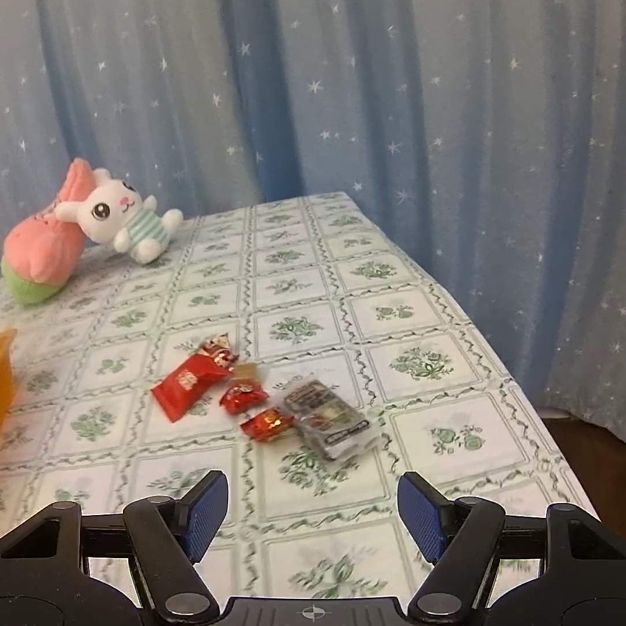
What's the distance from my viewpoint to the white bunny plush (cm)?
57.0 centimetres
how long the red packet at (210, 364) is (cm)?
8.5 centimetres
